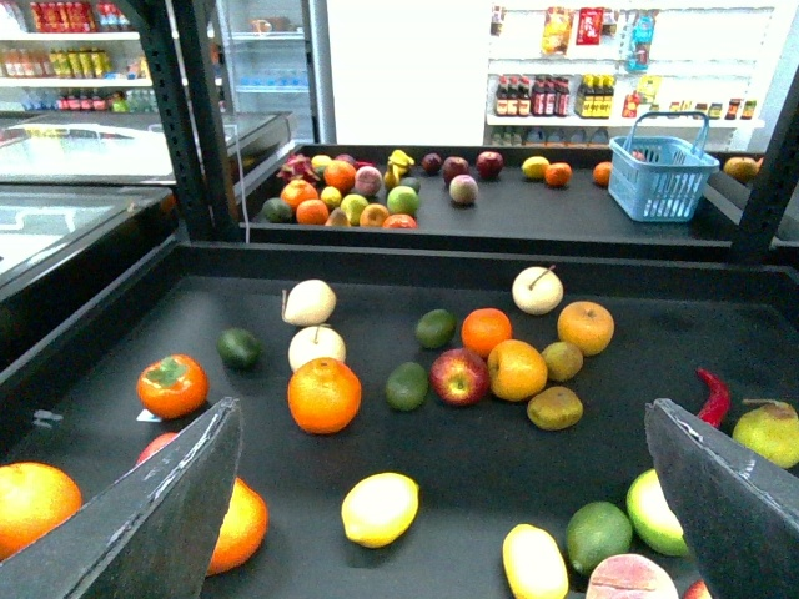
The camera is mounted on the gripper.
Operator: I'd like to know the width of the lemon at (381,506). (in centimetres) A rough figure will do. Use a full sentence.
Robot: The real-world width of the lemon at (381,506) is close to 8cm.
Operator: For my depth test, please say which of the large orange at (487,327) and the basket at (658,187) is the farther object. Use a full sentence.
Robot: In terms of distance to the camera, between the large orange at (487,327) and the basket at (658,187) the larger belongs to the basket.
